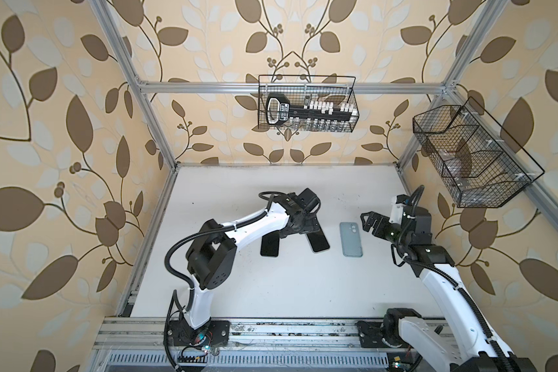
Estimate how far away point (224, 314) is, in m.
0.816
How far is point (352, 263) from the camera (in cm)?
91.8
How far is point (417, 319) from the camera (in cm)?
63.3
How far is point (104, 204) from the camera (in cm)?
78.2
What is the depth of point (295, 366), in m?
0.706
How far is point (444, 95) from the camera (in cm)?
92.2
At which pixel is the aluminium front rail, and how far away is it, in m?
(121, 344), 0.742 m
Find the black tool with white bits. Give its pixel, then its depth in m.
(279, 110), 0.848 m
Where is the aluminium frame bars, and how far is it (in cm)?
(144, 89), 94.2 cm
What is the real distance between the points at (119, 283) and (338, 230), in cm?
84.8
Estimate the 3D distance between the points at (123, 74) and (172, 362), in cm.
97.8
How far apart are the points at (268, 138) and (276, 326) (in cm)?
77.3
